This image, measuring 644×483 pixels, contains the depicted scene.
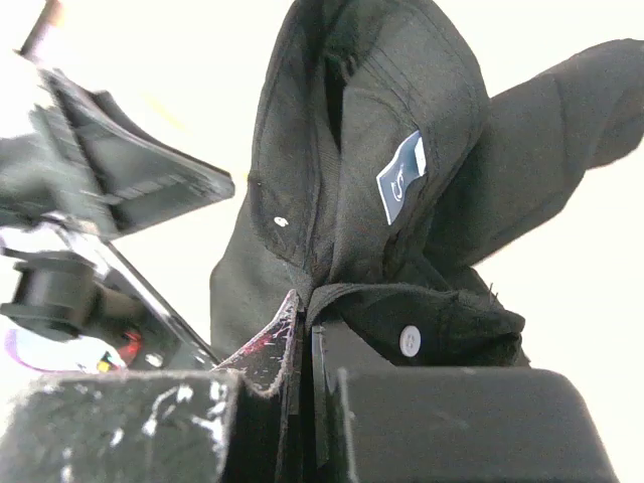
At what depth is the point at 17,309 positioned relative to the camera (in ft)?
1.280

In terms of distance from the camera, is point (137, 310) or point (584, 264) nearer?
point (584, 264)

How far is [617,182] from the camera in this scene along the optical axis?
332 mm

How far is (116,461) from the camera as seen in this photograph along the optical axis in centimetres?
2.9

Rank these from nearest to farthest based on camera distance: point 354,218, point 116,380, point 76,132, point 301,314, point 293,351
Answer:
1. point 116,380
2. point 293,351
3. point 301,314
4. point 354,218
5. point 76,132

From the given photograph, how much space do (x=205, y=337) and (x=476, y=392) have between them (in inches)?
18.49

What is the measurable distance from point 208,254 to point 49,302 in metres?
0.182

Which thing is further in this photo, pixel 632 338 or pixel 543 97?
pixel 632 338

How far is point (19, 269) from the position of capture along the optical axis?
15.96 inches

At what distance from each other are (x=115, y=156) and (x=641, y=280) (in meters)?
0.388

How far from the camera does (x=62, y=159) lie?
213 mm

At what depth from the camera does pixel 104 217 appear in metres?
0.228

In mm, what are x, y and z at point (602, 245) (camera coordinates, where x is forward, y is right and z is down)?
(325, 234, 0)

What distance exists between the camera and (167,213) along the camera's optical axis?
24.7 cm

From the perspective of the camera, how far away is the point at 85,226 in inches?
9.17

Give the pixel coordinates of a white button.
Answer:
(408, 340)

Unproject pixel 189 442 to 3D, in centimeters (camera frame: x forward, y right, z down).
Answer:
(3.0, -1.0, 1.5)

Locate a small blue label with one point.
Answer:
[403,176]

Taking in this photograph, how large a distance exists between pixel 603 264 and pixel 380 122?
27.2 centimetres
